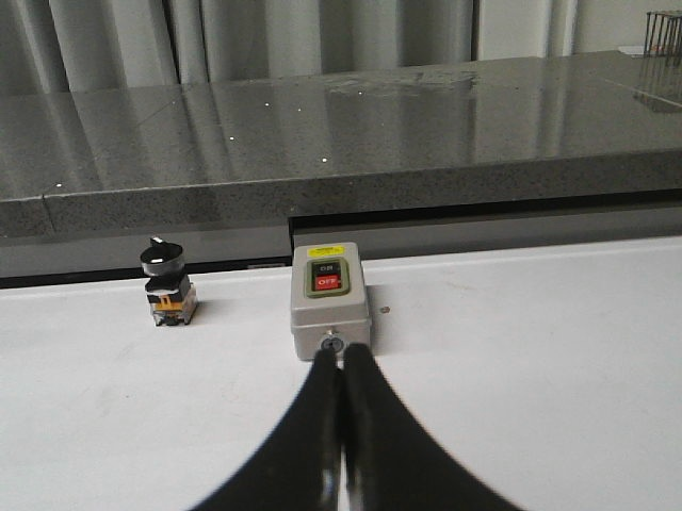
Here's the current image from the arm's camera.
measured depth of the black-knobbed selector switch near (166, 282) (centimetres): 43.2
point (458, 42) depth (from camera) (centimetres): 103.2
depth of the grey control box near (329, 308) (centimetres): 37.5
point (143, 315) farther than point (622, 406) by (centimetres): 13.5
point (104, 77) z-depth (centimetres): 104.7
